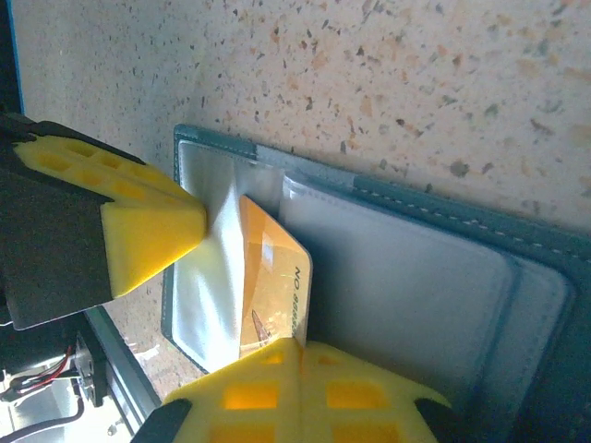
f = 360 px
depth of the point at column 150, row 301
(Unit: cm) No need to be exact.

It's 22 cm away.

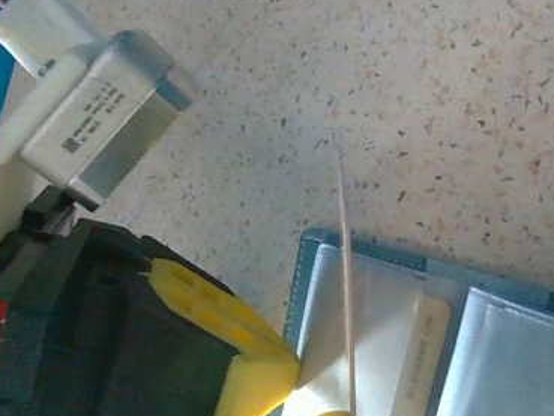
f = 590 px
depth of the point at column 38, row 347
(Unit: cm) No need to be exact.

It's 14 cm away.

